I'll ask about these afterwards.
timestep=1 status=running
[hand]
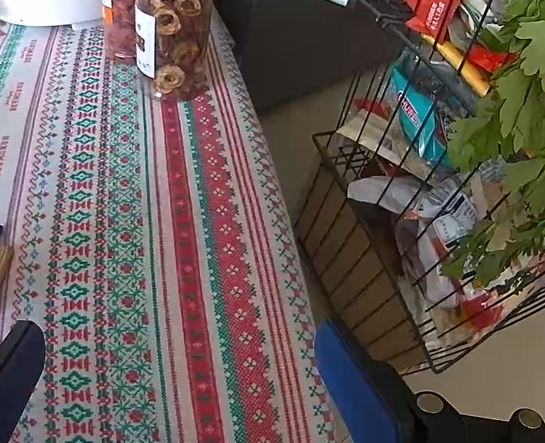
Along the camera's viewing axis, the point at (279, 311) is 0.226 m out.
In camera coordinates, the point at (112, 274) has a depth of 0.216 m.
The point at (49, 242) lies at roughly 0.215 m from the camera.
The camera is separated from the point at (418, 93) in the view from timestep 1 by 0.305 m.
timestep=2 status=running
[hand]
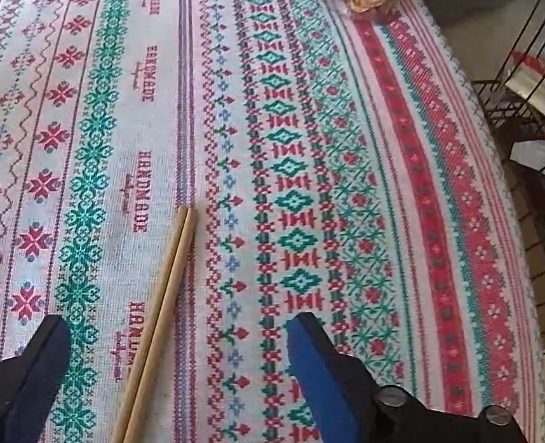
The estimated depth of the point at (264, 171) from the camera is 0.178 m.
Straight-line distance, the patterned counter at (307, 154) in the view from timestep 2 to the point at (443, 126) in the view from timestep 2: 0.088 m.
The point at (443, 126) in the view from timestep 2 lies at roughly 0.205 m from the camera.
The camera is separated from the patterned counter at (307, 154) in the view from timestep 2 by 0.184 m.
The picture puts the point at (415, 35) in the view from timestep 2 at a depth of 0.237 m.
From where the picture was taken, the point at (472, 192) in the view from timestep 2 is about 0.190 m away.
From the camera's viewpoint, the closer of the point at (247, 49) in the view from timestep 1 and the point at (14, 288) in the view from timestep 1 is the point at (14, 288) in the view from timestep 1.
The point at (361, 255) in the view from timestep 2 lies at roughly 0.169 m from the camera.
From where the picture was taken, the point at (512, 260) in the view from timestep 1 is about 0.199 m away.
